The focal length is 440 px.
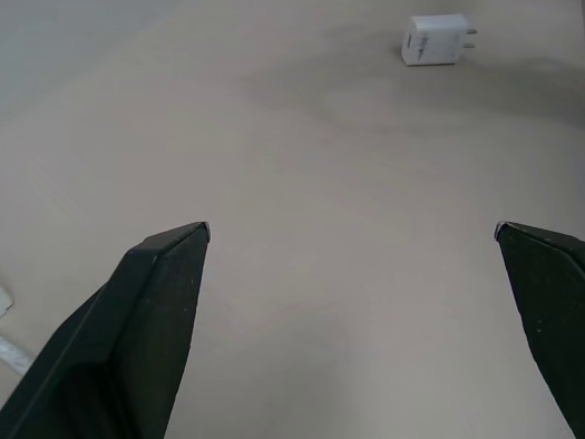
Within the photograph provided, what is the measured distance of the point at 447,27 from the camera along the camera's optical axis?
1.073 ft

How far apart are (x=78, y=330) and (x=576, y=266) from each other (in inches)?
3.09

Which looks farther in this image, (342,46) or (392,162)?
(342,46)

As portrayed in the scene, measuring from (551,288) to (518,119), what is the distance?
0.278 meters

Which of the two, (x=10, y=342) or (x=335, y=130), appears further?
(x=335, y=130)

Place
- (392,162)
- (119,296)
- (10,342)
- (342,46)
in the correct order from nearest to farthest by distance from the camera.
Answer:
(119,296)
(10,342)
(392,162)
(342,46)

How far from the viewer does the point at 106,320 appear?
0.210 feet

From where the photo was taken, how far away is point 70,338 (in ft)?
0.205

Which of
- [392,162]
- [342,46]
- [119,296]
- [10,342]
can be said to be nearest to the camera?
[119,296]

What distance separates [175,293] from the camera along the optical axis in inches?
3.13

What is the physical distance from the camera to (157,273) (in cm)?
7.2

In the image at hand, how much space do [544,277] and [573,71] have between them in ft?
1.211

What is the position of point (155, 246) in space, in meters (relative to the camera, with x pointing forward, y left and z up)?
(0.079, 0.024, -0.005)

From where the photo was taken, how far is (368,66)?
0.350 m

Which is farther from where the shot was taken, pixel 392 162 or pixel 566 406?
pixel 392 162

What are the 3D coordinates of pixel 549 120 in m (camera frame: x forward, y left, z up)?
(0.317, -0.192, 0.074)

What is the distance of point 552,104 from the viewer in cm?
33.0

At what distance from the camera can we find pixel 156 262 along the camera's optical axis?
0.244 feet

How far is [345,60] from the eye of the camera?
35.5 cm

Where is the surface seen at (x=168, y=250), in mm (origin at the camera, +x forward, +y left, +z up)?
(80, 22, -5)

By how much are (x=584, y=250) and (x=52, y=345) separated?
0.086 metres

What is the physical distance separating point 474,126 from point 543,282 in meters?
0.253

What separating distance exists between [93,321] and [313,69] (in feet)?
1.033
